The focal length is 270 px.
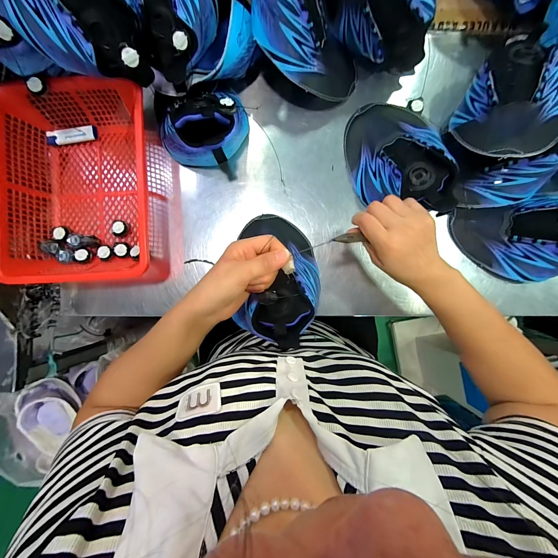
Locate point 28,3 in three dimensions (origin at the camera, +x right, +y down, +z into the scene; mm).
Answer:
(-291, -319, 308)

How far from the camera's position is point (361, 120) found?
453 millimetres

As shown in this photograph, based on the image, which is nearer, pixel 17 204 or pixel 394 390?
pixel 394 390

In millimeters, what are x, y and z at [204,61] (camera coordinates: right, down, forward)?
(-126, -368, 450)

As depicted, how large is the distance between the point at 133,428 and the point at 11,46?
1.559 feet

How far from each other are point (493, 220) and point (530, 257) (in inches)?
3.07

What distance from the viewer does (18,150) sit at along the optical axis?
426mm

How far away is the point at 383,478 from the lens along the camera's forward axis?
18.3 centimetres

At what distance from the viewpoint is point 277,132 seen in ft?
1.540

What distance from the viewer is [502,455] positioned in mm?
227

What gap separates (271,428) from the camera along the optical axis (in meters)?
0.218

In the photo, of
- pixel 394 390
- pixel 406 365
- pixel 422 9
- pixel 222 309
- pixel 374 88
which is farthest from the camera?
pixel 406 365

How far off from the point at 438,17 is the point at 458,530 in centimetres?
70.1

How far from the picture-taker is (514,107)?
0.366 meters

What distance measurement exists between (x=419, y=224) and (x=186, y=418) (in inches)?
12.44

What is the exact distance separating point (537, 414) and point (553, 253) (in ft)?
0.812

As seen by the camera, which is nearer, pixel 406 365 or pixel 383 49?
pixel 383 49

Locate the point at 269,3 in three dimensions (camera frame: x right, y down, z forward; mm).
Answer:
(-13, -369, 356)

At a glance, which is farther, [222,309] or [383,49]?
[383,49]

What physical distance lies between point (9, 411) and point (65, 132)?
0.852 metres

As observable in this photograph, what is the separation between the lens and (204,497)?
0.589 ft

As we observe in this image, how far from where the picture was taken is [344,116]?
0.461 meters

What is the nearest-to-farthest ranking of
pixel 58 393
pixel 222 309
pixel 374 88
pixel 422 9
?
pixel 222 309, pixel 422 9, pixel 374 88, pixel 58 393
